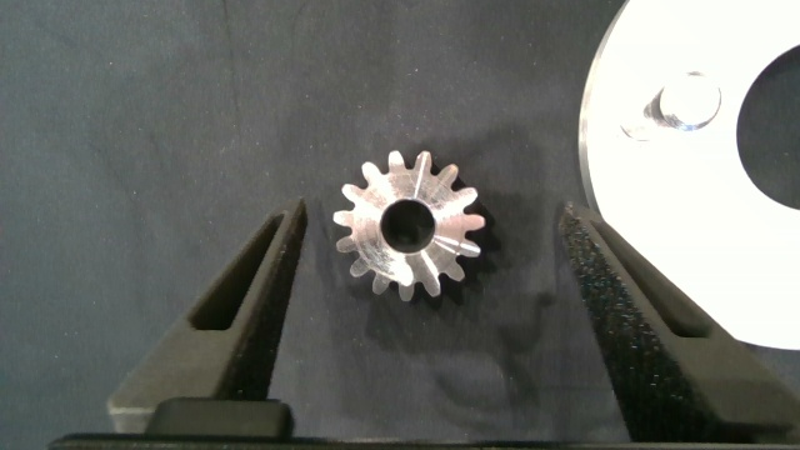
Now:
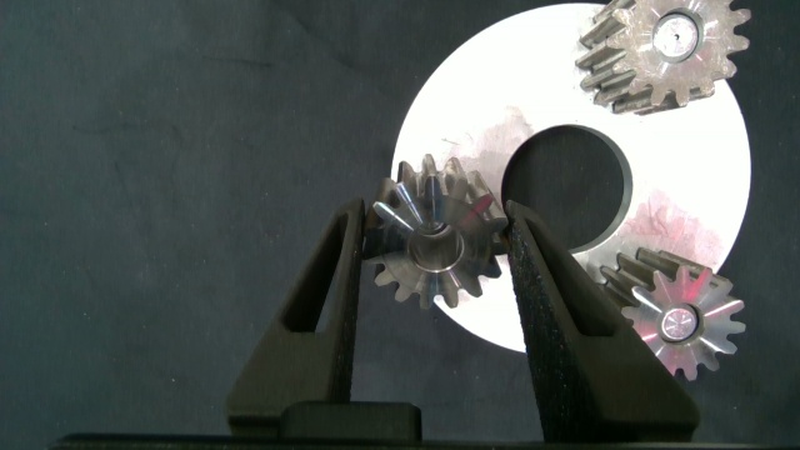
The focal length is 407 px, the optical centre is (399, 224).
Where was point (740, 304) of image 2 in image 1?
out of view
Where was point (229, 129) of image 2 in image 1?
out of view
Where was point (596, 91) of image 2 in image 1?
out of view
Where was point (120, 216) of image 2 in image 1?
[212, 69]
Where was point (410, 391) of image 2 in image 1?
[542, 366]
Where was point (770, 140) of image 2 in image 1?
out of view
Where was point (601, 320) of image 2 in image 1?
on the gripper
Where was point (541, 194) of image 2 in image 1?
[776, 131]
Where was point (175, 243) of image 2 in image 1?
[278, 116]
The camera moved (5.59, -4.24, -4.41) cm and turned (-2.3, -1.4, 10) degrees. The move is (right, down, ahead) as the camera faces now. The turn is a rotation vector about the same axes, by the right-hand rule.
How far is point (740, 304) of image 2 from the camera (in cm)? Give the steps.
Same point in image 1: out of view, so can't triangulate
Depth ≈ 13.5 cm
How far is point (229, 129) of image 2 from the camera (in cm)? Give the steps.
Same point in image 1: out of view, so can't triangulate
Depth ≈ 16.9 cm
